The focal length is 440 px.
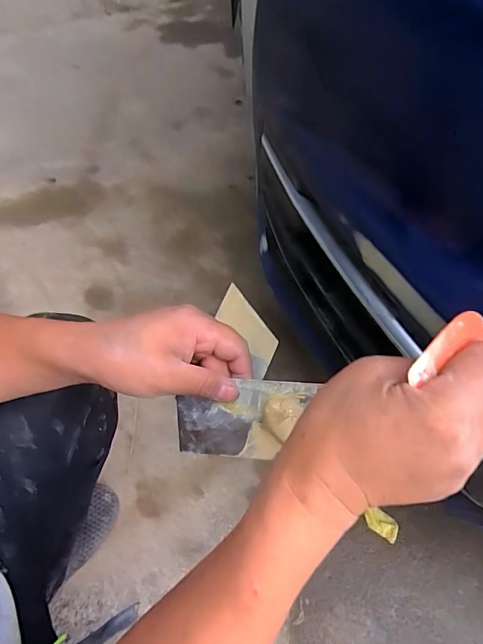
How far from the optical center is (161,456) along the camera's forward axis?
0.796 meters

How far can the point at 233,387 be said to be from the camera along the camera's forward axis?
0.365m

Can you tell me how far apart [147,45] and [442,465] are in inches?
58.98

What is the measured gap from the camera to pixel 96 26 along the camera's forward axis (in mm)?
1511

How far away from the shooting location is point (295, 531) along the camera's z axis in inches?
9.18

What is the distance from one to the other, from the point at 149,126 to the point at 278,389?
105.1 cm

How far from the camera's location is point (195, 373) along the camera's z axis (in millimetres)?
351

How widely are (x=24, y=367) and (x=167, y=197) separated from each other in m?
0.835

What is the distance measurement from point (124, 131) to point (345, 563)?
3.708ft

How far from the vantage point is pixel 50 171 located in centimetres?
115.8

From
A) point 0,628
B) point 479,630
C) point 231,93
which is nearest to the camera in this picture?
point 0,628

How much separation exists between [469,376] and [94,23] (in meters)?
1.667

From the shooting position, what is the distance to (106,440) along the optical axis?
49.5 centimetres

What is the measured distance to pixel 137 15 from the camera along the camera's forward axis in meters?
1.560

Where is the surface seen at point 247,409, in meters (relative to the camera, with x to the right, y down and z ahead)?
(0.006, 0.081, 0.374)

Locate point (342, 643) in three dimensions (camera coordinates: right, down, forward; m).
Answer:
(0.161, 0.510, 0.599)

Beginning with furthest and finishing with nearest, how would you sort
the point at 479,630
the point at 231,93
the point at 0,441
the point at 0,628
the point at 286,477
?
the point at 231,93
the point at 479,630
the point at 0,441
the point at 0,628
the point at 286,477

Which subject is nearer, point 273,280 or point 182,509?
point 273,280

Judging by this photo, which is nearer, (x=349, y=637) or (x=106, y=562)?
(x=349, y=637)

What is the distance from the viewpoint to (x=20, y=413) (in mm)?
423

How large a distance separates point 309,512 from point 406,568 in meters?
0.580

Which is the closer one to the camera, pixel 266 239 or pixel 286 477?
pixel 286 477

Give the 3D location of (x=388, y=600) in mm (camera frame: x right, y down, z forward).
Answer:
(244, 461, 637)
